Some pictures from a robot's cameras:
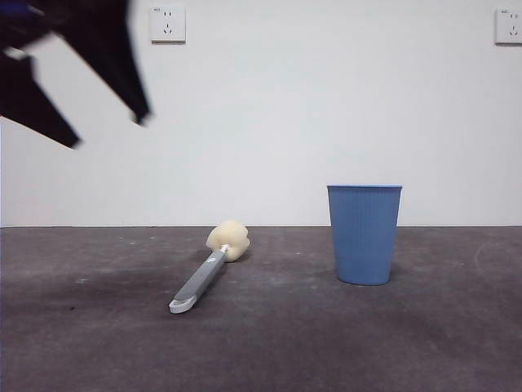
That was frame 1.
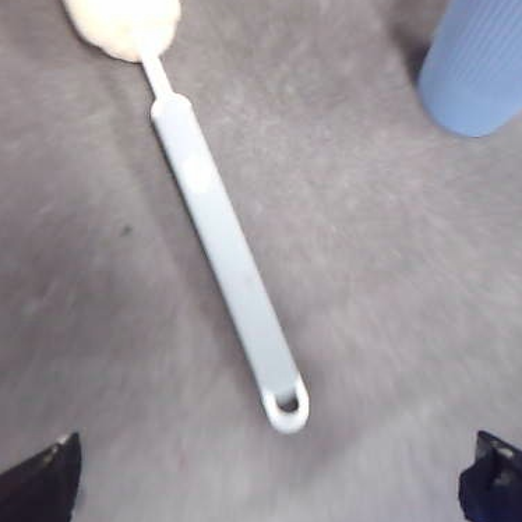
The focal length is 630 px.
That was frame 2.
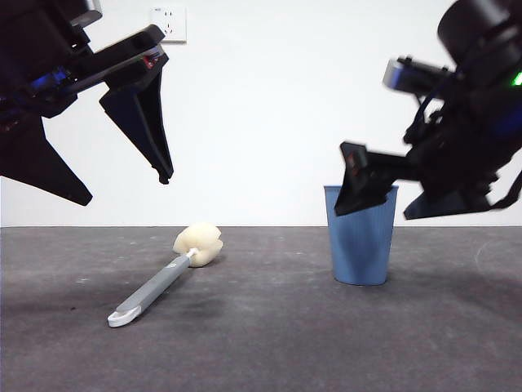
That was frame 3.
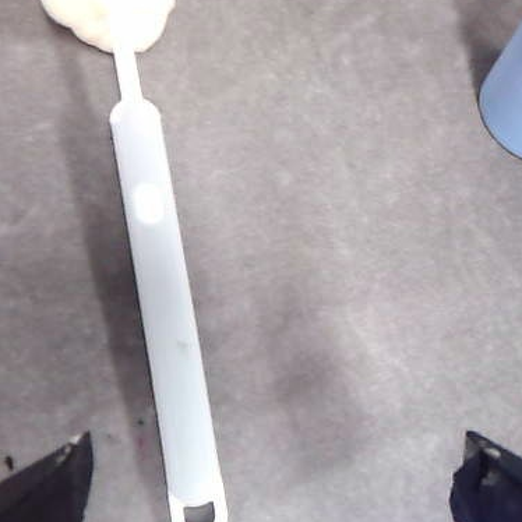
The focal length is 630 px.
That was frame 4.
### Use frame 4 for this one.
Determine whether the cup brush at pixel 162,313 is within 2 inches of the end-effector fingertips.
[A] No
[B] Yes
A

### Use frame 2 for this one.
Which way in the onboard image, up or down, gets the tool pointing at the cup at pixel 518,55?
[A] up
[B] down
A

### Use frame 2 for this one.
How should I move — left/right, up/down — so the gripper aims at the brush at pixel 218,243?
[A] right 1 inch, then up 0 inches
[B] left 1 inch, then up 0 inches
B

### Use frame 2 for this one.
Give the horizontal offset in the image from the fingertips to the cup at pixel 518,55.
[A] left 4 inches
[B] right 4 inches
B

